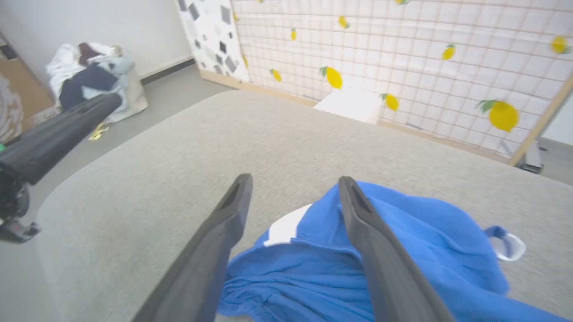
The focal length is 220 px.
point column 489, row 167 vs point column 229, row 121, which is further away
Answer:
Point column 229, row 121.
Could you figure out which of point column 446, row 279 and point column 126, row 132 is farther away?
Answer:
Point column 126, row 132.
Report the depth value at point column 372, row 125. Say it as you would aloud.
Answer:
Four hundred thirteen millimetres.
Distance of point column 76, row 240 from the lens? Say it as you would aloud.
Answer:
Three hundred six millimetres.
How far apart are point column 302, row 45 and point column 446, row 279 in real space, point to point? Say it as you would aloud.
Answer:
One thousand one millimetres.
distance camera point column 302, row 45
Say it as you would aloud.
Answer:
Nine hundred sixty-three millimetres.
Kindly provide the distance between point column 126, row 132 and point column 76, row 240. Say it as you would aloud.
Answer:
One thousand one hundred sixty-two millimetres.
